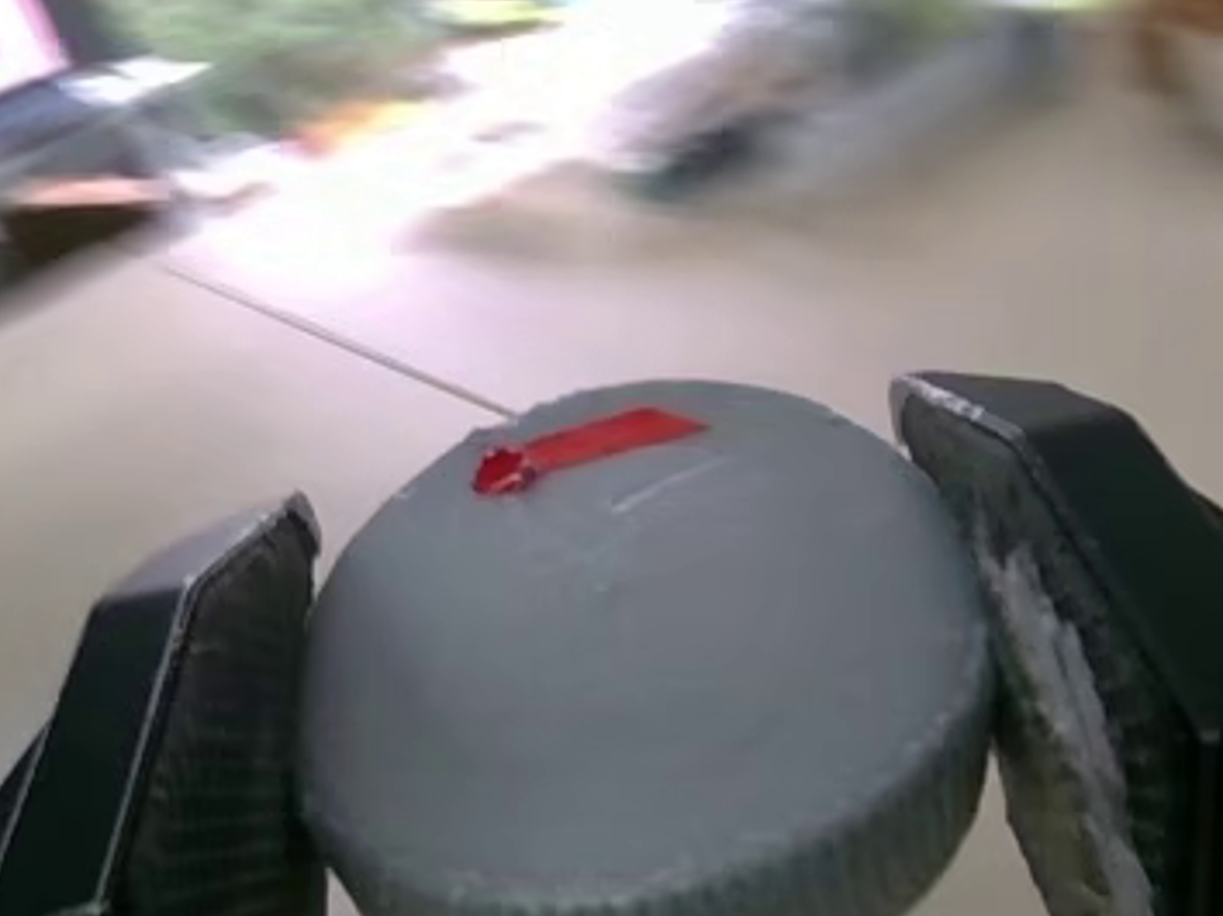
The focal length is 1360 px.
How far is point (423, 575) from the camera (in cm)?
9.3
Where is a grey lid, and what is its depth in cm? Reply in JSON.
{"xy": [640, 686], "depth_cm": 8.1}
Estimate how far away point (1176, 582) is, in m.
0.064
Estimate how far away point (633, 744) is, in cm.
7.8
